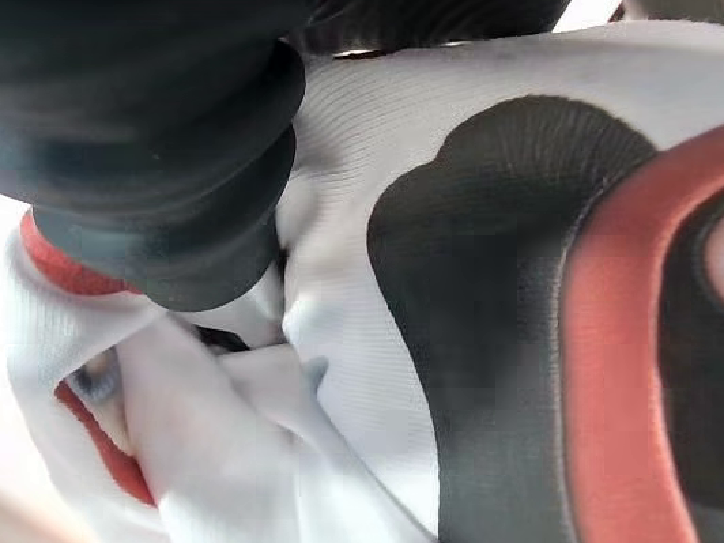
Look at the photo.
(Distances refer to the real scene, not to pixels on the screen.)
> Please compute the straight-line distance between point (x=706, y=491) and point (x=652, y=150).
Looks like 4.6cm.
> Say the depth of point (x=576, y=430).
6.1cm.
> Kindly provide the distance between point (x=594, y=206) and point (x=464, y=114).
roughly 2.4cm
> Point (x=464, y=114) is how far from the camera?
Depth: 7.1cm.
> Would you say point (x=706, y=491) sits under 10cm away from the camera? (Y/N)
Y
> How far is point (x=374, y=168) from me, looking through this camera?
7.2cm.
